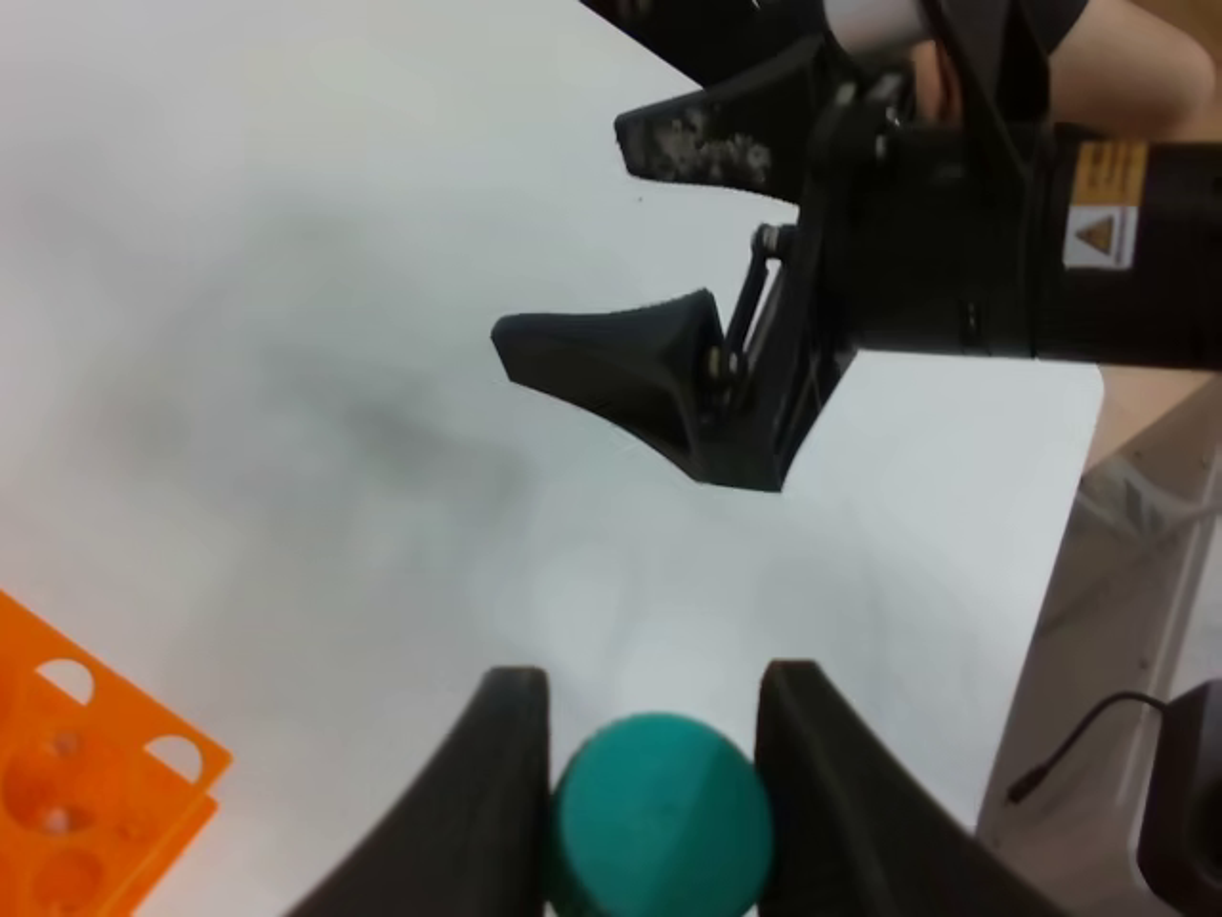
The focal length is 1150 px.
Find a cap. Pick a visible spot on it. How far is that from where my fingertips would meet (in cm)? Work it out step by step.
Where the fingertips would meet: pixel (653, 747), depth ≈ 12.4 cm
Cap: pixel (661, 814), depth ≈ 9.7 cm
Ahead = object depth - fingertip depth = 9.7 - 12.4 = -2.7 cm
Right of the fingertips ≈ 0.0 cm
Down from the fingertips ≈ -0.1 cm
Distance = sqrt(ahead^2 + right^2 + down^2) = sqrt((-2.7)^2 + 0.0^2 + (-0.1)^2) = 2.7 cm
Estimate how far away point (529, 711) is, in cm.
10.8
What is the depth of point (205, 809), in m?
0.318
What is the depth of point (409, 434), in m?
0.419
